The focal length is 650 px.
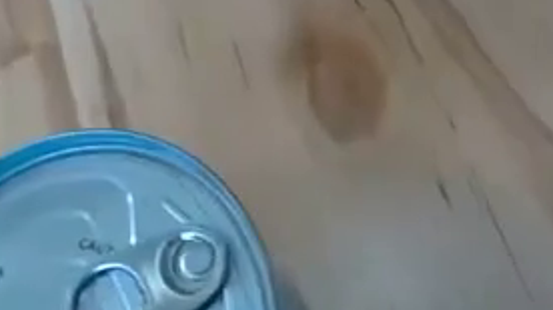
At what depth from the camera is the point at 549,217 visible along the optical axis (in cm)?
13.1

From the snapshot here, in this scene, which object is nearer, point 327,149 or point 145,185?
point 145,185

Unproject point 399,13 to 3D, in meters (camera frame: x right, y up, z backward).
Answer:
(0.028, 0.033, -0.163)

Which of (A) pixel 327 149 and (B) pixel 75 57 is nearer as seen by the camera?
(A) pixel 327 149

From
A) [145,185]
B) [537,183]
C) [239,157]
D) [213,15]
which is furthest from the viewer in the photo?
[213,15]

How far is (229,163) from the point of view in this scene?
0.509 ft

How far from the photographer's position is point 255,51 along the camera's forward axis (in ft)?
0.554

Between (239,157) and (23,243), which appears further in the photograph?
(239,157)

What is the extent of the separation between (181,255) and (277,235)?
0.040m

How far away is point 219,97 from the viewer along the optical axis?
0.165 m

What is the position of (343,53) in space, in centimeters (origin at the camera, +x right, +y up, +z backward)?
(1.5, 2.4, -16.2)

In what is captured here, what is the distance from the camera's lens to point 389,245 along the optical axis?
13.6cm

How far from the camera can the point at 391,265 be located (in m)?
0.134

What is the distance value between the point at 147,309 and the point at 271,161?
0.058 metres

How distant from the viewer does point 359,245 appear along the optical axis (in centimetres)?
13.8

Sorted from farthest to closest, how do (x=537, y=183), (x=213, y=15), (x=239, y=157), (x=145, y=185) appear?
(x=213, y=15)
(x=239, y=157)
(x=537, y=183)
(x=145, y=185)

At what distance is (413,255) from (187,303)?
0.052 meters

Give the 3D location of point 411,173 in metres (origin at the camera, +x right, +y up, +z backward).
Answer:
(0.028, -0.004, -0.143)

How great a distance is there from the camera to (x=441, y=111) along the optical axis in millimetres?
148

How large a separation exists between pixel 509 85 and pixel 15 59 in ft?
0.444

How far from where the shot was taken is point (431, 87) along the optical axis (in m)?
0.151

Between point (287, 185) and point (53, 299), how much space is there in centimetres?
6.0
